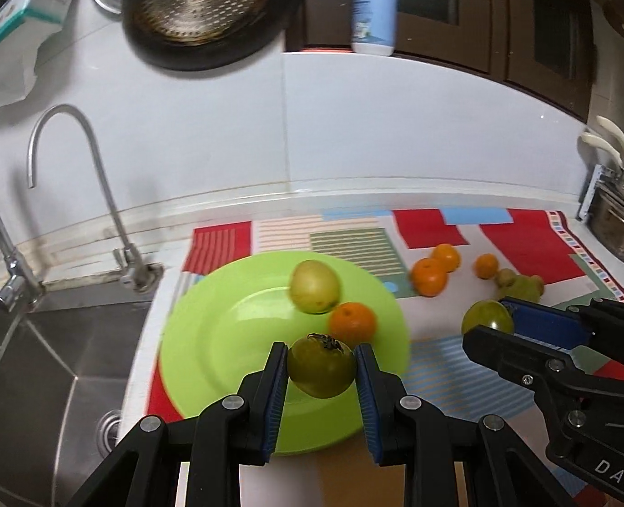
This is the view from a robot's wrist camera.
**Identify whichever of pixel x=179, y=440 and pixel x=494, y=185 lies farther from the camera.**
pixel x=494, y=185

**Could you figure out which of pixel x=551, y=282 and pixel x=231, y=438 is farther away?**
pixel x=551, y=282

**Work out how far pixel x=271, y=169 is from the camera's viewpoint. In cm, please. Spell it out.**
thirty-eight centimetres

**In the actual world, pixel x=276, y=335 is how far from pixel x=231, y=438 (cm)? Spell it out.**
eighteen centimetres

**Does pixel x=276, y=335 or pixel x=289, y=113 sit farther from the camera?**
pixel x=289, y=113

